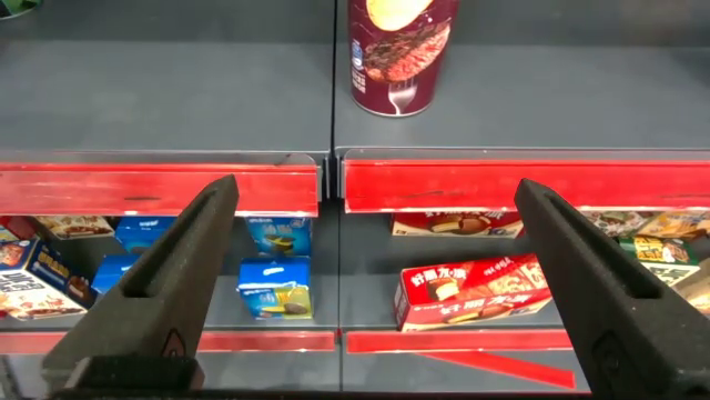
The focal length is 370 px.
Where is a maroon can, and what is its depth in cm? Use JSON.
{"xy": [401, 45], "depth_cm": 24.9}
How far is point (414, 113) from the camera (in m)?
0.30
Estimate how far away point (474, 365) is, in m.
0.87
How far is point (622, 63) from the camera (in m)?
0.36
